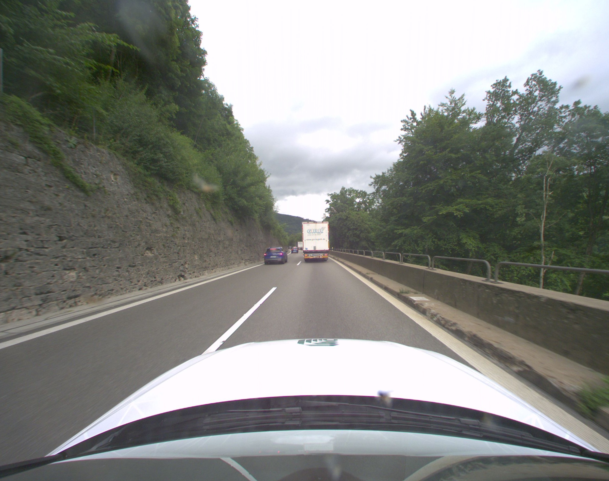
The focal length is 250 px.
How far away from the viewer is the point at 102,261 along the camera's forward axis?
7713 mm

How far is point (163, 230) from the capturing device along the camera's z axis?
11.2m

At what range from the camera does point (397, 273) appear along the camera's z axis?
9.33 meters

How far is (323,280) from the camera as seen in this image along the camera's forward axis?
36.4ft

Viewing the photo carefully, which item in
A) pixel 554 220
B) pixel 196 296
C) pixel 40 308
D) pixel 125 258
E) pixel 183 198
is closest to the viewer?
pixel 40 308

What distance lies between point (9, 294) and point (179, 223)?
7.56 m

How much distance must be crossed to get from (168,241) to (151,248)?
1196 mm

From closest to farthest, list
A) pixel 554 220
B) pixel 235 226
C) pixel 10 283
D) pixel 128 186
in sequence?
pixel 10 283 < pixel 128 186 < pixel 235 226 < pixel 554 220

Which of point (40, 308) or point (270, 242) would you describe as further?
point (270, 242)

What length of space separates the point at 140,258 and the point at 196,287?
86.0 inches

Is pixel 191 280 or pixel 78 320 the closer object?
pixel 78 320

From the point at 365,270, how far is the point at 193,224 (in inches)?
395

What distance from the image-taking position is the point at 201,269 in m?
13.6

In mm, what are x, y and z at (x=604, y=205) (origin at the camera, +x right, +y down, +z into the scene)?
(31085, -3530, 24174)

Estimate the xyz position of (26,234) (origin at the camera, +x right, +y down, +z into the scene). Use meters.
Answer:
(-6.39, -0.13, 5.97)

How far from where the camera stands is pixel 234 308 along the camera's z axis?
6.28m

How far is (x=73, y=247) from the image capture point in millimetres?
6940

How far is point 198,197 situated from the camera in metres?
15.8

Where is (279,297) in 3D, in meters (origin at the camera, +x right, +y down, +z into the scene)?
(-0.74, 1.72, 7.51)

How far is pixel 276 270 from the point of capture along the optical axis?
16.9m

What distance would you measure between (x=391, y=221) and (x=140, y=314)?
25.1 metres

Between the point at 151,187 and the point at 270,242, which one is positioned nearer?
the point at 151,187

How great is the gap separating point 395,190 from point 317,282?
21273 millimetres
